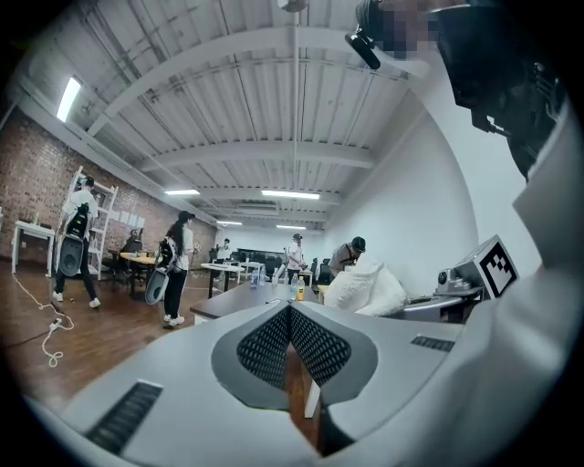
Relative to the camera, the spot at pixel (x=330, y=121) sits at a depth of 1.55 metres.
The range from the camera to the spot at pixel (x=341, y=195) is 3.45 metres.
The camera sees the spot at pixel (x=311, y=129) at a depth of 1.71 metres.
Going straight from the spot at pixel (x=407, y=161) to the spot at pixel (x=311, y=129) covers 1.38 metres.
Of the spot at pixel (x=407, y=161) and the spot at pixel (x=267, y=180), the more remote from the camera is the spot at pixel (x=267, y=180).
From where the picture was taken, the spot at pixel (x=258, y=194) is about 3.46 metres away.
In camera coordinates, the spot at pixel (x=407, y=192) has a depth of 1.39 metres.
